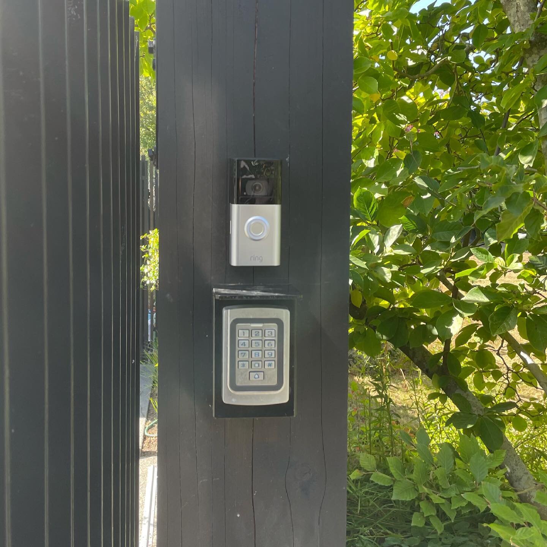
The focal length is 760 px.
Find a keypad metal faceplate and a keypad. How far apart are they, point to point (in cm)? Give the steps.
Keypad metal faceplate: at (255, 355), depth ≈ 91.3 cm
Keypad: at (256, 353), depth ≈ 91.3 cm
Gap in the image plane ≈ 0.2 cm
Depth gap = 91.3 − 91.3 = 0.0 cm
Distance = √(gap in the image plane² + depth gap²) = √(0.2² + 0.0²) = 0.2 cm
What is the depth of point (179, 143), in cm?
92.3
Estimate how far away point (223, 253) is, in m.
0.932
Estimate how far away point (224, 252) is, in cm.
93.2
